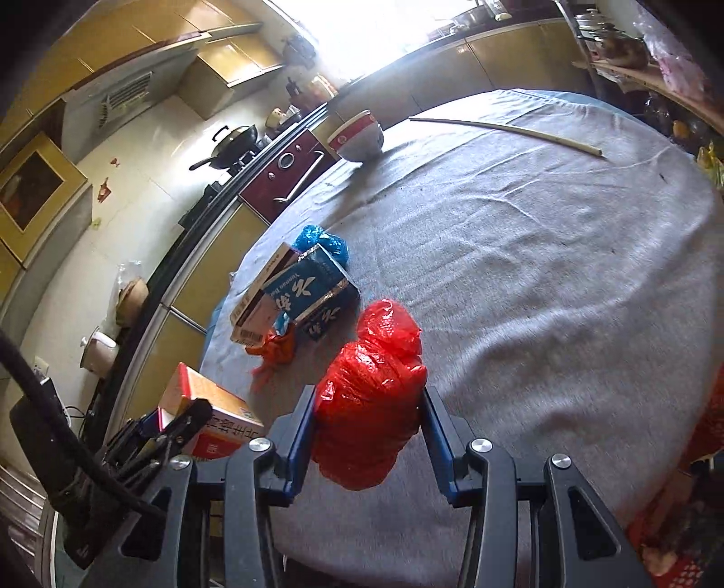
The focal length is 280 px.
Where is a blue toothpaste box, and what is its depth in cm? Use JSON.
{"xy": [312, 291], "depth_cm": 24.8}
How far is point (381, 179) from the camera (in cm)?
42.9
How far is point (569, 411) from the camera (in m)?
0.114
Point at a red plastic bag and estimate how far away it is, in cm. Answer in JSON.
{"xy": [368, 396], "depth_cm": 9.8}
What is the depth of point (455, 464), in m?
0.071
